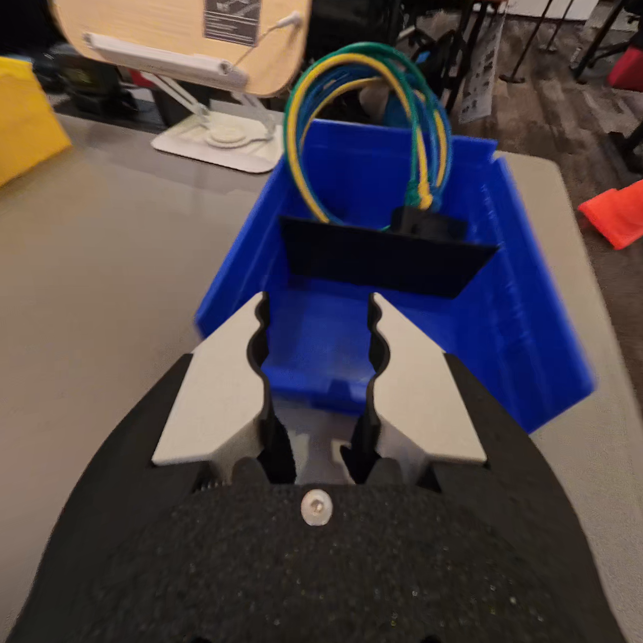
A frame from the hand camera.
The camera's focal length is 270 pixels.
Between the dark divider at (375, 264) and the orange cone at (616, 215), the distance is 182.1 centimetres.
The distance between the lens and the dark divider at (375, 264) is 26.9 centimetres.
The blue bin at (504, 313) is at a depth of 20.8 centimetres.
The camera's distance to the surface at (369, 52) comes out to 25.0 centimetres.
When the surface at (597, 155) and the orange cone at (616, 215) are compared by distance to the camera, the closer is the orange cone at (616, 215).
